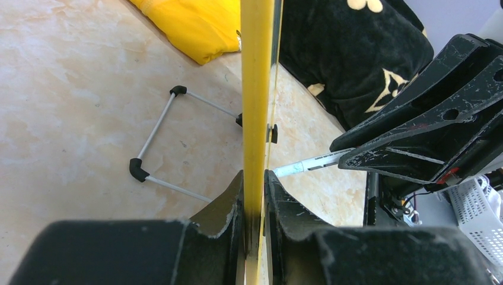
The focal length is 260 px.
Find: distance between gripper tips and the yellow strip near (254,151). Report lengths in inches. Approximately 2.8 in.
